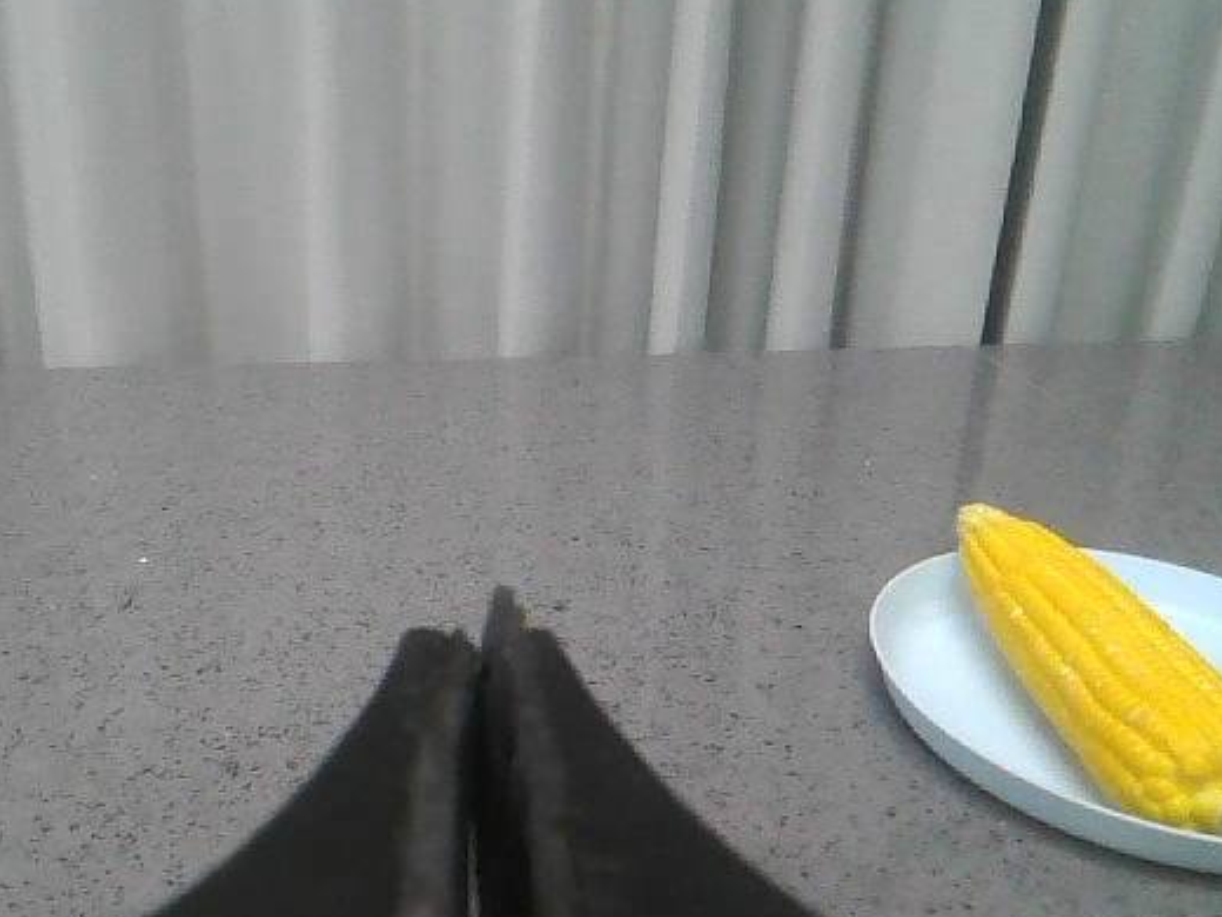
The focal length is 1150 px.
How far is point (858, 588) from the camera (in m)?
0.50
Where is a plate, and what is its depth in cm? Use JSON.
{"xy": [955, 690], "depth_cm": 42.9}
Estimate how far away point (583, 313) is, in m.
0.81
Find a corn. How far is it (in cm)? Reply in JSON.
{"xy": [1136, 701], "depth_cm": 35.8}
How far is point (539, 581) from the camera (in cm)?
50.4
